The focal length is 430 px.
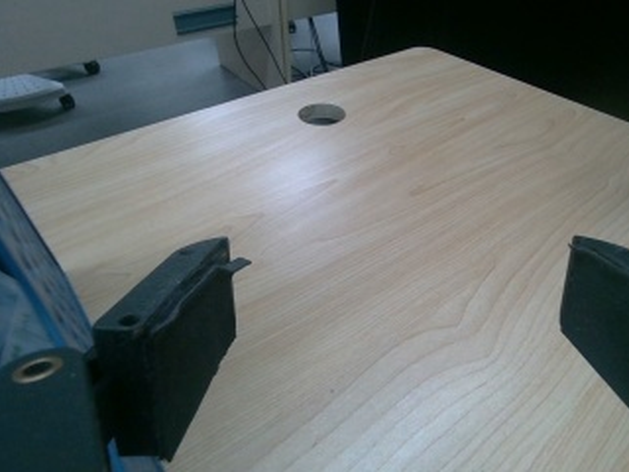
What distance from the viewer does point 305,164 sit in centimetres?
37.7

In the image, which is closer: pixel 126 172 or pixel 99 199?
pixel 99 199

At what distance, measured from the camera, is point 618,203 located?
0.325 m

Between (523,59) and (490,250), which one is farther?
(523,59)

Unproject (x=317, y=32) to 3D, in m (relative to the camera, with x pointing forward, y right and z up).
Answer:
(1.854, 0.016, 0.888)

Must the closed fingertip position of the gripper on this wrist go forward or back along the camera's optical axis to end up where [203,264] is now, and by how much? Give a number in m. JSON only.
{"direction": "back", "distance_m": 0.025}

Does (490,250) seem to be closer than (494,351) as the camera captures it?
No

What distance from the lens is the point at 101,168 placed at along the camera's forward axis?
0.377 m

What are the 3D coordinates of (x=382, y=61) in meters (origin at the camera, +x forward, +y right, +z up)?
(0.553, 0.090, 0.229)

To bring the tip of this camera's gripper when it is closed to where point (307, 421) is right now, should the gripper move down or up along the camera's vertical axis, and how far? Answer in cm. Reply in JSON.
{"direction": "down", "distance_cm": 8.4}

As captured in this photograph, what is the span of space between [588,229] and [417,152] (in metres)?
0.156

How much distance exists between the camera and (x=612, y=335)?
0.249ft

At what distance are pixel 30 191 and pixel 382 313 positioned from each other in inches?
11.65

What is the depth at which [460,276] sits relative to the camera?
273mm

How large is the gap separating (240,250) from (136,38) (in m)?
1.282

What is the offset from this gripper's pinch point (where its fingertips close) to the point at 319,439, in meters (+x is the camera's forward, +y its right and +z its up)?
(0.090, -0.018, -0.090)

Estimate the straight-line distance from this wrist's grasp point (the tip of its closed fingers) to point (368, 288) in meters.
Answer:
0.161

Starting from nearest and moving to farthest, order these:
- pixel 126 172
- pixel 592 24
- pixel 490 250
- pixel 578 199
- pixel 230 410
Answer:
pixel 230 410, pixel 490 250, pixel 578 199, pixel 126 172, pixel 592 24

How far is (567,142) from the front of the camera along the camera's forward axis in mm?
395

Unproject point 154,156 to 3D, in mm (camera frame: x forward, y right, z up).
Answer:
(390, -141, 71)

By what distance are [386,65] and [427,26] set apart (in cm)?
115.1

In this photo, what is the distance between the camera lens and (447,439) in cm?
19.8

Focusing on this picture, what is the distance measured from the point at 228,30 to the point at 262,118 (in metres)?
1.190

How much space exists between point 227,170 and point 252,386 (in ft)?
0.673

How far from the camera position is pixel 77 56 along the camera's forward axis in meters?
1.271

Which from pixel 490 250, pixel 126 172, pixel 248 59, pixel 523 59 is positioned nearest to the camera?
pixel 490 250

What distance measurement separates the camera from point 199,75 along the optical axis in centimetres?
198.2
